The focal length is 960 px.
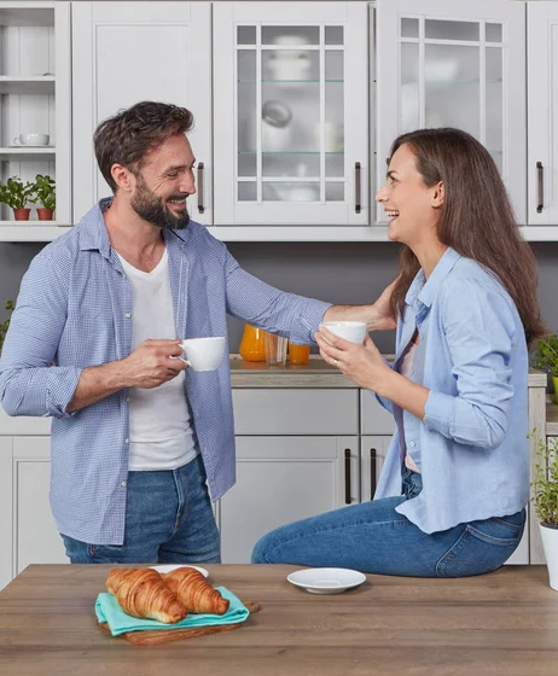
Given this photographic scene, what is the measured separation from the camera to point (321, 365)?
10.8ft

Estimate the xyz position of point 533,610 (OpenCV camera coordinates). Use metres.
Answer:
(0.35, 0.37, 1.31)

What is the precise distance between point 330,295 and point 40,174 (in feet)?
3.87

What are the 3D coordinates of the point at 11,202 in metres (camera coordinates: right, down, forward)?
(-0.95, -0.48, 3.39)

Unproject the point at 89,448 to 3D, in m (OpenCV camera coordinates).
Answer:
(-0.39, 0.23, 1.96)

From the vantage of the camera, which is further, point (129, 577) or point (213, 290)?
point (213, 290)

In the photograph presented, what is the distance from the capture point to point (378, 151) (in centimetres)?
316

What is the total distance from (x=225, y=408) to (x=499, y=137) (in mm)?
1636

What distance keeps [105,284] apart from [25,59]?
1882 mm

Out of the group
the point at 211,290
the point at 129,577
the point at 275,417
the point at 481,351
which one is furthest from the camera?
the point at 275,417

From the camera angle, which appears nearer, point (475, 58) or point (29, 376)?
point (29, 376)

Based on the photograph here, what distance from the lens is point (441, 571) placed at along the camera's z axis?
60.1 inches

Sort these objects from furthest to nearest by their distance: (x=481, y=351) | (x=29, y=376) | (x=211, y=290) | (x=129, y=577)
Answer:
(x=211, y=290) → (x=29, y=376) → (x=481, y=351) → (x=129, y=577)

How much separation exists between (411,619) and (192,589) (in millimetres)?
291

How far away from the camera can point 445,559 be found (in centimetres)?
153

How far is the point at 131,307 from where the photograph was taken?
201cm

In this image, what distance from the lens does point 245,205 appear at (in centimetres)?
328

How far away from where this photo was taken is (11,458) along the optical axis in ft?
10.3

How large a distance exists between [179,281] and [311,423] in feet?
3.75

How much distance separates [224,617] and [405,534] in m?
0.42

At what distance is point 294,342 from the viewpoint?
2299 mm

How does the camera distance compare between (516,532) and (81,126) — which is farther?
(81,126)

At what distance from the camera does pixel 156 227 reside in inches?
82.2
